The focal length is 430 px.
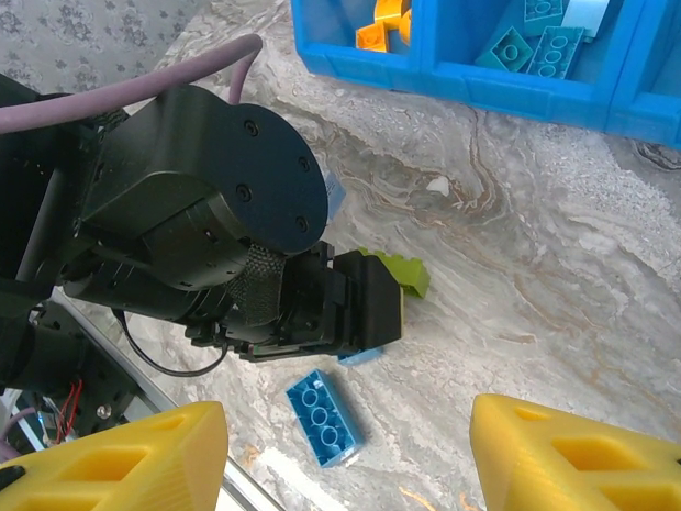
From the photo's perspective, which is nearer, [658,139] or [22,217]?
[22,217]

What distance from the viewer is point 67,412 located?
42.5cm

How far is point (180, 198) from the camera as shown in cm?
13.3

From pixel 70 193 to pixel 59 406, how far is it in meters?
0.377

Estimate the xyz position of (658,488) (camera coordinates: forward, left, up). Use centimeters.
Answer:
(5.7, -4.3, -3.1)

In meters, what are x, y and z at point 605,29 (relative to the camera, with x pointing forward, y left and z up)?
(0.374, -0.235, 0.200)

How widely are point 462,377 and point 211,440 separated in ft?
0.848

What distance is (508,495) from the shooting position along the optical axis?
75 millimetres

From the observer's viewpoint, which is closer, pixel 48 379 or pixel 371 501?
pixel 371 501

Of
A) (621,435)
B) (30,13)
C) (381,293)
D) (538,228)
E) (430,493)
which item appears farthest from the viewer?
(30,13)

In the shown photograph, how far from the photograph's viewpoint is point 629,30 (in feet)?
0.868

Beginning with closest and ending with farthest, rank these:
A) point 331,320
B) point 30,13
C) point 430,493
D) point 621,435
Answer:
point 621,435, point 331,320, point 430,493, point 30,13

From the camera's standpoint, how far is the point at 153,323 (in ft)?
1.473

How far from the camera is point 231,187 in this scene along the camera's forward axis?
0.134 m

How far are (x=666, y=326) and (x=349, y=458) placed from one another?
0.234 metres

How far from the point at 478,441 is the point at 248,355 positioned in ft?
0.687

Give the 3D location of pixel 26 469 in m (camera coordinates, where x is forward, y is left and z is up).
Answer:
(0.064, 0.047, -0.032)

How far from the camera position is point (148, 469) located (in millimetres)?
63

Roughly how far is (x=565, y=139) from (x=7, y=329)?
0.504m

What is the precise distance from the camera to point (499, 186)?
14.19 inches

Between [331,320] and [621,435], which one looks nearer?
[621,435]

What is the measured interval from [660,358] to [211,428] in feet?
0.971

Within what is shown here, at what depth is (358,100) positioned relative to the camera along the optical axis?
46.3 cm
